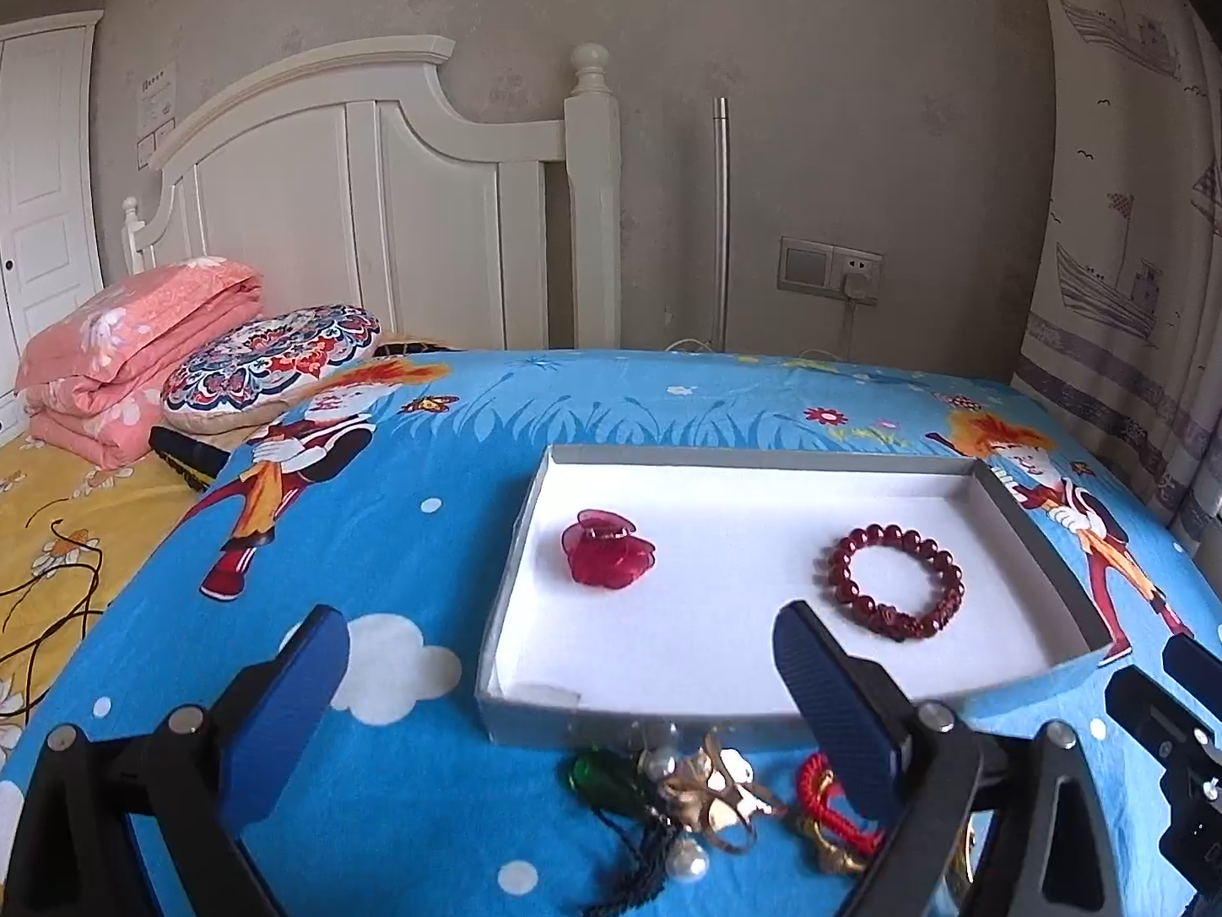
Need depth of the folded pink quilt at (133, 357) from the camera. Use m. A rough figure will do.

Its depth is about 0.71 metres.

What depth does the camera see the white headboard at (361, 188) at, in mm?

846 millimetres from the camera.

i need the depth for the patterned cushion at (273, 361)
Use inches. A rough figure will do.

About 24 inches.

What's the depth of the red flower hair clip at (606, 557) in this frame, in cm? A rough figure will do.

That's 23 centimetres.

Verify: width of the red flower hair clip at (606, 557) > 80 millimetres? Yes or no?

No.

